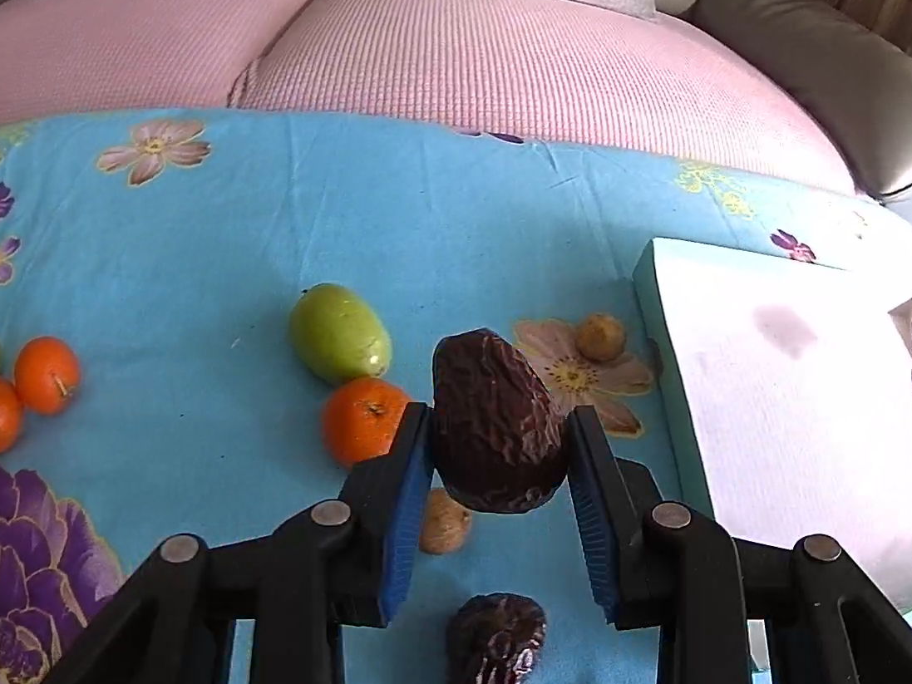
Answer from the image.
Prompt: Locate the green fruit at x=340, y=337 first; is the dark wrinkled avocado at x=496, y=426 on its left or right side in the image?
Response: right

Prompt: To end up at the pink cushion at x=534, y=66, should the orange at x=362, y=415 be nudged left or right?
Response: right

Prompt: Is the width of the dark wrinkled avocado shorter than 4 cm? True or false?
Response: true

